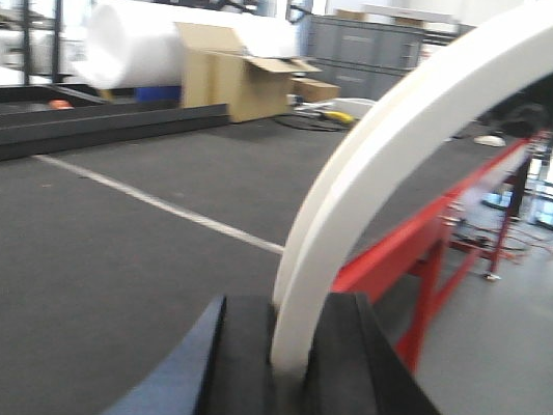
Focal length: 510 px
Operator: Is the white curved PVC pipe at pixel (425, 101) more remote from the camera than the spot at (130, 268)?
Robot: no
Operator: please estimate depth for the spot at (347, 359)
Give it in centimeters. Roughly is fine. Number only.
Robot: 8
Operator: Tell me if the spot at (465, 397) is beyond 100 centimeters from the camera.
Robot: yes
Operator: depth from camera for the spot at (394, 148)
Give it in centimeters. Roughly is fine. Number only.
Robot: 8
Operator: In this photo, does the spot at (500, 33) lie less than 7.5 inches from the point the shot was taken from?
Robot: yes
